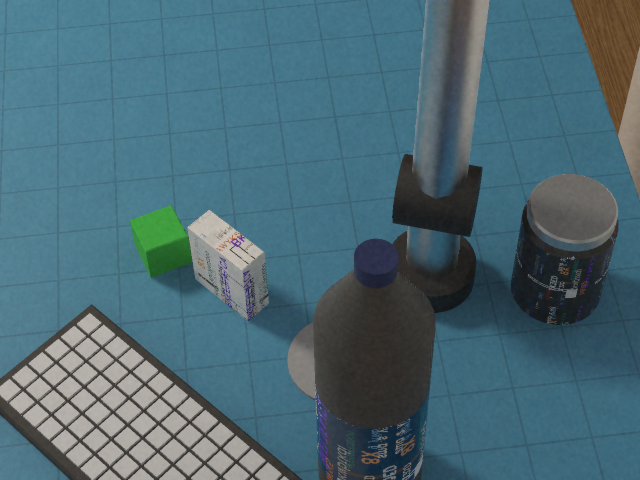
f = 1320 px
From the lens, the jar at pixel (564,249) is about 113.1 cm away.
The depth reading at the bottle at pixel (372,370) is 92.1 cm.
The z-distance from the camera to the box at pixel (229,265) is 117.9 cm.
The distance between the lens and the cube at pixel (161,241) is 123.5 cm.
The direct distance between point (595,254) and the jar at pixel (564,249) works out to 2.8 cm.
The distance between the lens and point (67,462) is 112.9 cm.
